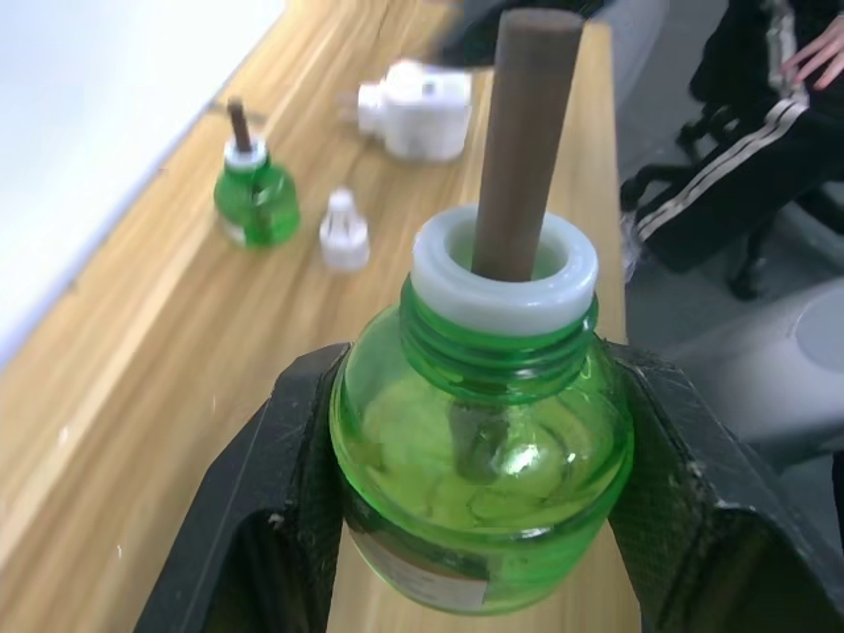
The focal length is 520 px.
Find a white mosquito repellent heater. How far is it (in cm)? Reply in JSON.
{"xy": [414, 108], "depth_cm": 32.3}
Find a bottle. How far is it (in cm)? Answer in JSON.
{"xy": [482, 488], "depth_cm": 6.5}
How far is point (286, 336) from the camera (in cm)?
27.4
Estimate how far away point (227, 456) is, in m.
0.06
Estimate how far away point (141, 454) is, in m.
0.23
